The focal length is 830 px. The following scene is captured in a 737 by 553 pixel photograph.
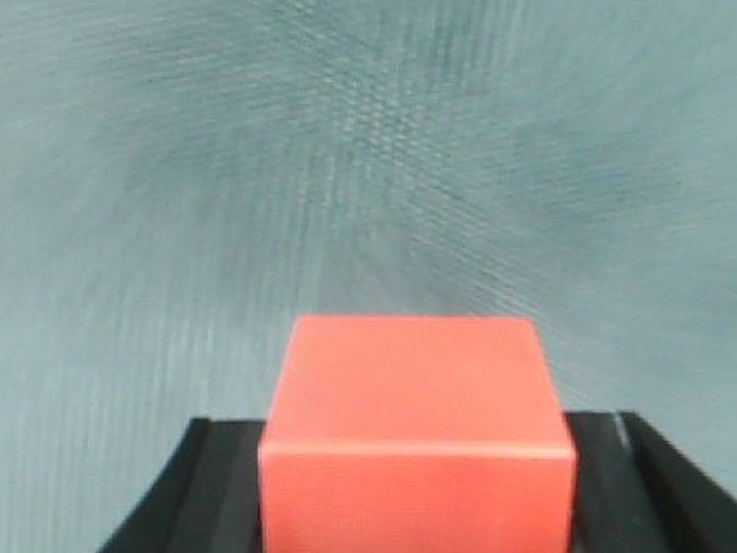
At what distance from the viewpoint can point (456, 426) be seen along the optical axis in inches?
3.63

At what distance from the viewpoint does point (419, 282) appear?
16.1cm

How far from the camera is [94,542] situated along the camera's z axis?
0.185 m

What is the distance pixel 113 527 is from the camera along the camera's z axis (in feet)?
0.598

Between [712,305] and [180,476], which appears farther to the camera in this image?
[712,305]

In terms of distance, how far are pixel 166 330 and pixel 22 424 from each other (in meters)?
0.038

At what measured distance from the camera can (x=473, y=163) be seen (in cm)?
15.4

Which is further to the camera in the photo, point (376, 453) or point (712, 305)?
point (712, 305)

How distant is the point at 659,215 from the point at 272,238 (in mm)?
75

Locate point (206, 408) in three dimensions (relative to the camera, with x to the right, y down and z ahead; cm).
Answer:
(-3.2, 2.6, 16.9)

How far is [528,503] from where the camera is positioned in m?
0.089

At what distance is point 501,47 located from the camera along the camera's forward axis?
5.96 inches

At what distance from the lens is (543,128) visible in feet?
0.499

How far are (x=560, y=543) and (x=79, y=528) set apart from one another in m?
0.127

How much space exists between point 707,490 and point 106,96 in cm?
12.3

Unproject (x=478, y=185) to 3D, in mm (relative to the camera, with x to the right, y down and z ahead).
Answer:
(21, -17, 155)

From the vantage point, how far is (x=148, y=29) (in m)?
0.154

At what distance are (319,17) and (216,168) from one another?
0.035 metres

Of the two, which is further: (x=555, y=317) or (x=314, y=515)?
(x=555, y=317)

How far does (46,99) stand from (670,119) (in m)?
0.116

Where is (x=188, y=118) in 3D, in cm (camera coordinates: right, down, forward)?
(-3.4, -3.0, 15.8)
